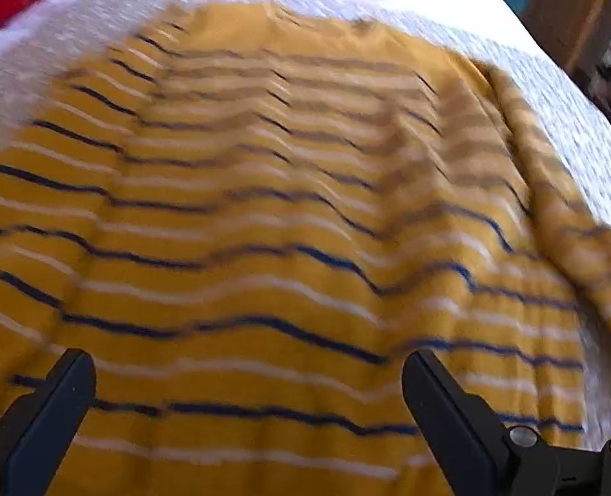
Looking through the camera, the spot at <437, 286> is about 18.7 cm away.
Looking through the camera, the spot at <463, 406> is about 8.7 cm away.
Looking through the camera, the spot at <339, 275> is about 19.1 cm away.
